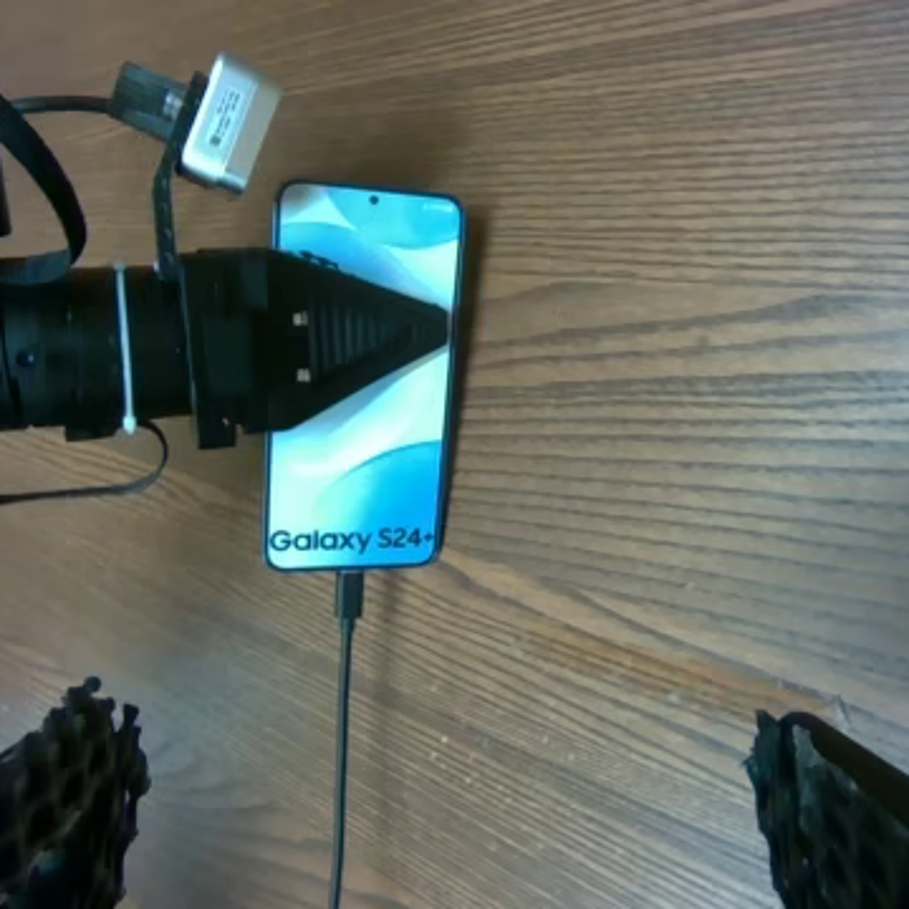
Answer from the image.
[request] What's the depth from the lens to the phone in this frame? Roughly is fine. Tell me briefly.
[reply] The depth is 34 cm.
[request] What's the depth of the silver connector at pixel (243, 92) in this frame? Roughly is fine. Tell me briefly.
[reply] The depth is 27 cm.
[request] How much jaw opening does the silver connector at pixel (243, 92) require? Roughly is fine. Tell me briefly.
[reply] About 2 cm, judging by the image.
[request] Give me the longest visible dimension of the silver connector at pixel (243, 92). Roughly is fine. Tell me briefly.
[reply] Roughly 4 cm at its longest.
